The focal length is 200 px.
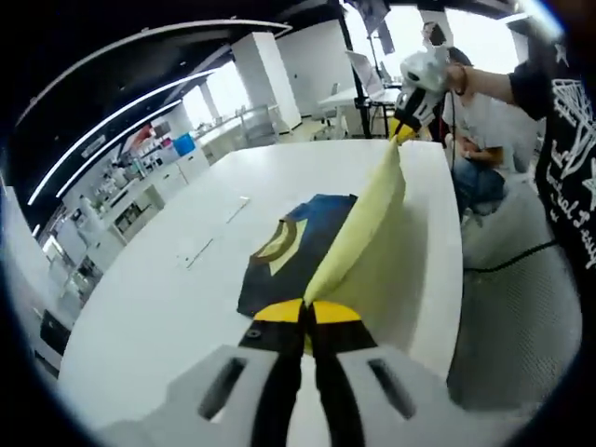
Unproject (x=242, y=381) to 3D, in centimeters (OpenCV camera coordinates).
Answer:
(-2.1, 5.2, 4.7)

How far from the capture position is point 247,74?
3.162 m

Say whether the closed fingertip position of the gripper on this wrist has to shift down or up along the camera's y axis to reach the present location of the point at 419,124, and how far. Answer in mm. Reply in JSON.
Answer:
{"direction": "up", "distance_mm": 222}

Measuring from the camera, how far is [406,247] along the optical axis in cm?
32.2

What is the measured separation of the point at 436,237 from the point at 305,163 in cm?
51.3

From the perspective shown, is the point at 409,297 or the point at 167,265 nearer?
the point at 409,297

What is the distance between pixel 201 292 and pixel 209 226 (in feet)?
0.798

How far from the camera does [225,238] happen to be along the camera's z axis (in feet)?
1.607

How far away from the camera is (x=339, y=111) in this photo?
7.158 feet

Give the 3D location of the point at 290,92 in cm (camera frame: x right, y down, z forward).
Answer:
(-33.7, -284.7, 367.0)

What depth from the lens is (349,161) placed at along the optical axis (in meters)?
0.616

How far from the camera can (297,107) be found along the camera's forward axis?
436.5 cm

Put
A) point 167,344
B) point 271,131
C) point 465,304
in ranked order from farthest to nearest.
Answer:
point 271,131, point 167,344, point 465,304

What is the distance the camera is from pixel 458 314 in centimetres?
20.1

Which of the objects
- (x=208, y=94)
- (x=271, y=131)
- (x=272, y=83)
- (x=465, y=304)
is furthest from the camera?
(x=208, y=94)

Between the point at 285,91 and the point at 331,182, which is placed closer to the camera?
the point at 331,182

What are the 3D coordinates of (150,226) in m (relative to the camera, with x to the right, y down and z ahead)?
(-0.735, 0.020, 0.729)

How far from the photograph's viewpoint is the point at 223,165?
995 mm

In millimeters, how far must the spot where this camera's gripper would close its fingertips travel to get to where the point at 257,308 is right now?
226

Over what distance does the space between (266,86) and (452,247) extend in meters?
4.202

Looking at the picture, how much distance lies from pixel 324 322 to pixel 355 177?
49.8 cm

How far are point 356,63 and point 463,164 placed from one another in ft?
2.286

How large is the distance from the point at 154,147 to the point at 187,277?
5.823 metres

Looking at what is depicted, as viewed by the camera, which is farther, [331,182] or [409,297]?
[331,182]

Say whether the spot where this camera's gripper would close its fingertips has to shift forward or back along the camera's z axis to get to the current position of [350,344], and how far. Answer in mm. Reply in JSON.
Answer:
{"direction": "back", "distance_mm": 53}

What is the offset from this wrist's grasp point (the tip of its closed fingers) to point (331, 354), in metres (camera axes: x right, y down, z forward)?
(0.013, 0.001, -0.059)

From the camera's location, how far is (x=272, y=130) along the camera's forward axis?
2523mm
